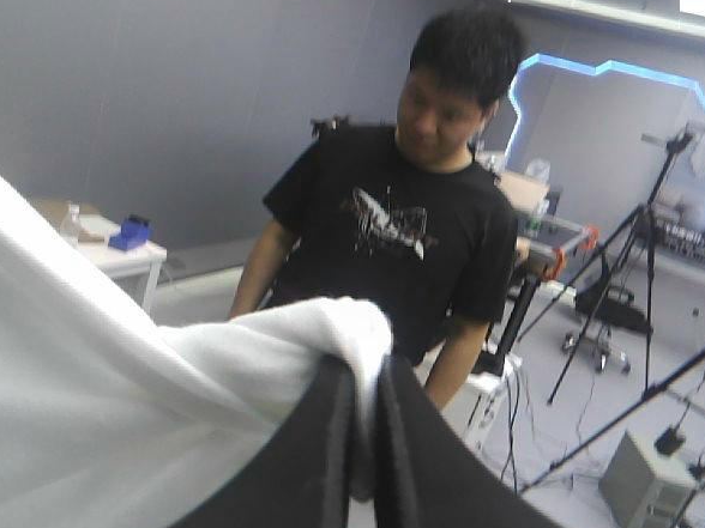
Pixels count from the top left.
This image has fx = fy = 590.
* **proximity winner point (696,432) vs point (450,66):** point (450,66)
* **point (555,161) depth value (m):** 4.25
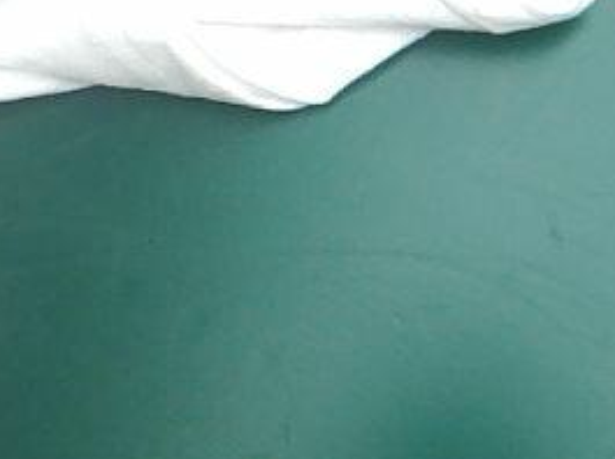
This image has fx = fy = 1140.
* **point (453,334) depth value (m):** 0.29
